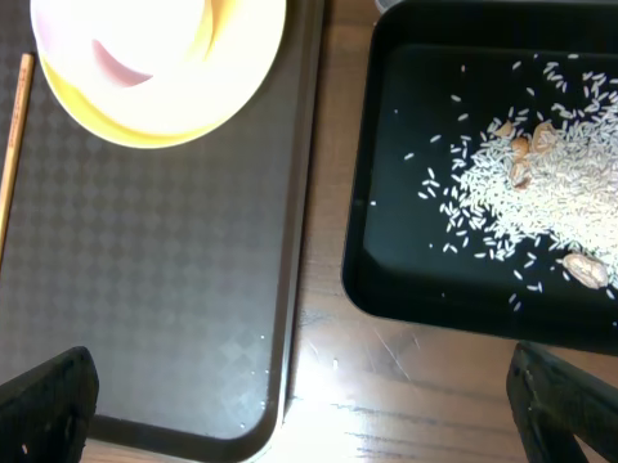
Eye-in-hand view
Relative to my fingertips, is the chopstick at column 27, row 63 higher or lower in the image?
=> The chopstick at column 27, row 63 is higher in the image.
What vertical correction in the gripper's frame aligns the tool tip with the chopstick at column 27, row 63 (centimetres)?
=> The gripper's vertical error to the chopstick at column 27, row 63, expressed in its own frame, is 5.5 cm up.
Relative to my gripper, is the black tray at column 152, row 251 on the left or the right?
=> For alignment with the black tray at column 152, row 251, the direction of travel is left.
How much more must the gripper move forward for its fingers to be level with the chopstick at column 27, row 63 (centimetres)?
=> Ignoring sideways offset, the chopstick at column 27, row 63 is ahead of the fingertips along the tool axis by 27.2 cm.
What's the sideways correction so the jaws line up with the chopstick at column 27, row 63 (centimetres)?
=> The side-to-side move that centers the gripper on the chopstick at column 27, row 63 is 20.8 cm to the left.
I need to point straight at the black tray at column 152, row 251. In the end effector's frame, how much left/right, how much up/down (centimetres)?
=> Aligning the claw with the black tray at column 152, row 251 in gripper coordinates takes 10.7 cm to the left and 7.3 cm down.
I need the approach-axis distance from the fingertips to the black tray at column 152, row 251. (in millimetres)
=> Along the gripper's pointing direction, the black tray at column 152, row 251 lies ahead of the fingertips by 204 mm.
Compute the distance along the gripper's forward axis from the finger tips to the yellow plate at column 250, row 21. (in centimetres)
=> The axial distance from the jaws to the yellow plate at column 250, row 21 is 24.4 cm.
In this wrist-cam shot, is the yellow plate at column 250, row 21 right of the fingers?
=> no
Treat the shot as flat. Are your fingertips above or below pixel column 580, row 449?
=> In the shot, the fingertips are above pixel column 580, row 449.
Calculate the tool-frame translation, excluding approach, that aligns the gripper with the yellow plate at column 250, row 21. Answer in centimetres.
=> To line the gripper up with the yellow plate at column 250, row 21 in its own frame, it should move 3.1 cm to the left and 8.3 cm up.
